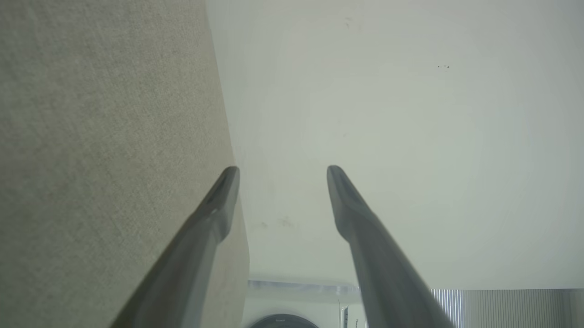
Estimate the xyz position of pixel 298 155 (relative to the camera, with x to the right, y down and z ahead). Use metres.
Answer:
(0.029, -0.004, 0.736)

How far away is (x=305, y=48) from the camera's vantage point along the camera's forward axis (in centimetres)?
54.8

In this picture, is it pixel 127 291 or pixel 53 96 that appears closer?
pixel 53 96

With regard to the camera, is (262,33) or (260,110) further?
(260,110)

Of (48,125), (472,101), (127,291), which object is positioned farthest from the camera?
(472,101)

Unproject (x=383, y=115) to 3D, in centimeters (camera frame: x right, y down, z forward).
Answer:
(27.4, -12.3, 64.9)

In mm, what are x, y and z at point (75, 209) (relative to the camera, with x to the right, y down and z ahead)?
(-128, 32, 128)

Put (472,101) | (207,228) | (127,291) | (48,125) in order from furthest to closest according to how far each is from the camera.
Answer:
(472,101), (127,291), (48,125), (207,228)

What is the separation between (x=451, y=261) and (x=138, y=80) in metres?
1.352

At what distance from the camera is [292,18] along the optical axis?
0.510 m

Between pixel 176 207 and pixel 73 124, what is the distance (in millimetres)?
131

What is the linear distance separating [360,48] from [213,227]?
589 mm

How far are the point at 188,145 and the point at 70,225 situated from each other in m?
0.139

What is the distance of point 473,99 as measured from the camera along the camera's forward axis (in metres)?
0.613

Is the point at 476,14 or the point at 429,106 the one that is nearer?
the point at 476,14

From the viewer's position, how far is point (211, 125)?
32.5 centimetres

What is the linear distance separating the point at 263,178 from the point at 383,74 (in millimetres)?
502

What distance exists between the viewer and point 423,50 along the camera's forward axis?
0.544m

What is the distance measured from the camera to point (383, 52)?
55.1 cm

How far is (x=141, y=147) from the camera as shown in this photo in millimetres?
180

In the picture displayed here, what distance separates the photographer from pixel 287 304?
1224mm

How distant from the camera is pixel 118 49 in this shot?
0.502 ft

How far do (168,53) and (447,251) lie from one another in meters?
1.281
